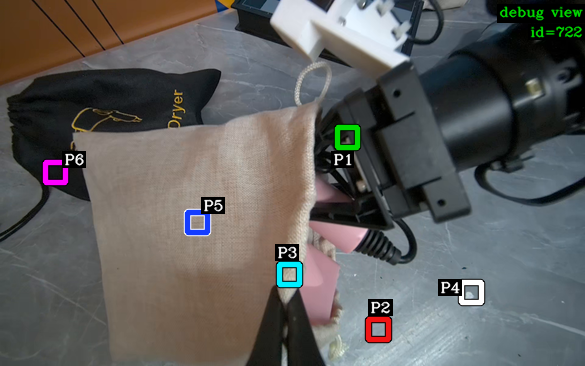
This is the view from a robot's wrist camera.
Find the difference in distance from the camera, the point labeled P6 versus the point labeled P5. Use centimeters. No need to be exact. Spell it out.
ten centimetres
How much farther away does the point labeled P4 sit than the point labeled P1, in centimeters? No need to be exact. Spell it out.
thirteen centimetres
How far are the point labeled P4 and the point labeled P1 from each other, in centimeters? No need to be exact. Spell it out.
twenty-six centimetres
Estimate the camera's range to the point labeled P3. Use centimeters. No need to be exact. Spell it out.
nine centimetres
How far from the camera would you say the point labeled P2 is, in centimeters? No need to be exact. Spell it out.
twenty-two centimetres
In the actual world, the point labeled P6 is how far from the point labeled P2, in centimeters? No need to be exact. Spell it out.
thirty-nine centimetres
